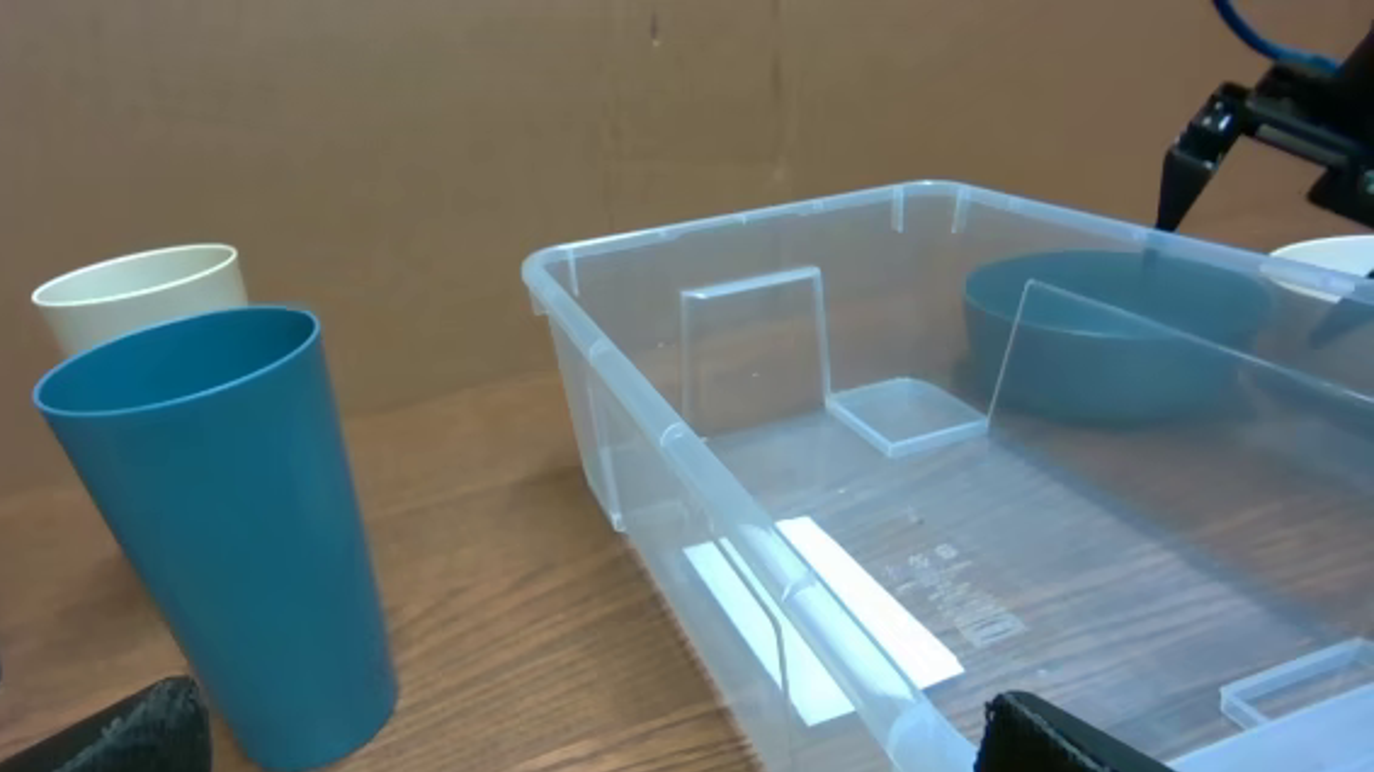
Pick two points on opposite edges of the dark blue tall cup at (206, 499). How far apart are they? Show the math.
Actual size ≈ 17.6 cm
Opposite edges: (168, 324), (265, 768)
Size in pixels = √((265 − 168)² + (768 − 324)²) = 454 px
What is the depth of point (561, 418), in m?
0.564
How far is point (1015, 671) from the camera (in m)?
0.313
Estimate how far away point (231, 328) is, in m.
0.300
